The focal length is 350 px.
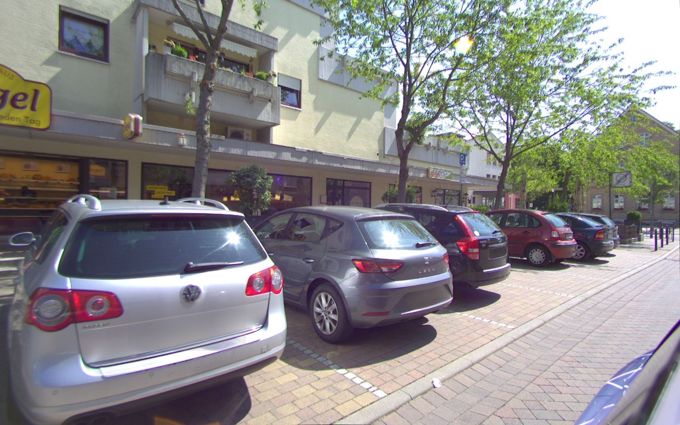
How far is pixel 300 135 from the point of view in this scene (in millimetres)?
14803

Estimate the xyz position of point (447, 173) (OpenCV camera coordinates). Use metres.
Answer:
(5.72, -1.75, 17.99)

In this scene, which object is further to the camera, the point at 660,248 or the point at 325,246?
the point at 660,248

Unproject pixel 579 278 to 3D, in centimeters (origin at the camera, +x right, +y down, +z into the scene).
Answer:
(526, 146, 758)

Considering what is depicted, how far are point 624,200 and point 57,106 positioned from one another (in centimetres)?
6771

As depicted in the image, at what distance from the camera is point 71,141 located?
961 cm

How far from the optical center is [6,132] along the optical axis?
8470 millimetres

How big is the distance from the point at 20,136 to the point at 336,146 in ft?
35.5

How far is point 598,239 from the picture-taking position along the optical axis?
10440 mm

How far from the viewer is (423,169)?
1695 centimetres

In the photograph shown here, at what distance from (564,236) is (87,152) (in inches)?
525

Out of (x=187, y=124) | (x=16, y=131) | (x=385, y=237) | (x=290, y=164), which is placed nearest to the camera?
(x=385, y=237)

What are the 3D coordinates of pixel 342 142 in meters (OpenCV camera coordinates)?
(0.31, -2.97, 16.36)

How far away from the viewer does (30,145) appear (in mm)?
9313

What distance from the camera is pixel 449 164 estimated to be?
2210 cm

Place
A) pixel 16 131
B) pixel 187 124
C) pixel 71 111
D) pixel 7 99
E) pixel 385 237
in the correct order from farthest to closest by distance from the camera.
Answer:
pixel 187 124 → pixel 71 111 → pixel 16 131 → pixel 7 99 → pixel 385 237

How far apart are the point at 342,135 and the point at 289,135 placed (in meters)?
2.88

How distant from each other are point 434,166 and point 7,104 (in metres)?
18.7

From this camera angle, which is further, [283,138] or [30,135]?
[283,138]

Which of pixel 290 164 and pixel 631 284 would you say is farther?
pixel 290 164

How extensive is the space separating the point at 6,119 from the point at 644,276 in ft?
48.0

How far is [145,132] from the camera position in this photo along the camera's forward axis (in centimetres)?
919

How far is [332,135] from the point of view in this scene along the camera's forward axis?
1592 centimetres
